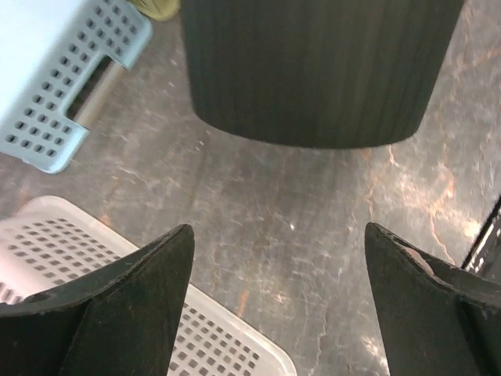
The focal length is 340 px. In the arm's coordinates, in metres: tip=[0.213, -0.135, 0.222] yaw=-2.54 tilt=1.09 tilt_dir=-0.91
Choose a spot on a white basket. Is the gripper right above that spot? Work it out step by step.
White basket: at (21, 254)
Going straight down, the gripper lands at: (302, 246)
Error right in the image: about -0.226 m
Error up in the image: about -0.009 m
Image right, in the arm's axes = (cos(yaw), sin(yaw)) = (cos(-2.54), sin(-2.54)) = (-0.824, -0.566)
Image up, in the arm's axes = (-sin(yaw), cos(yaw)) = (0.566, -0.824)
Move = error right * image right + error up * image up = -0.226 * (-0.824, -0.566) + (-0.009) * (0.566, -0.824) = (0.181, 0.135) m
Target = tip + move = (0.213, -0.135) + (0.181, 0.135) = (0.394, 0.000) m
Length of the move = sqrt(0.181^2 + 0.135^2) = 0.226 m
Lined up (within 0.02 m)? 0.226 >= 0.02, so no
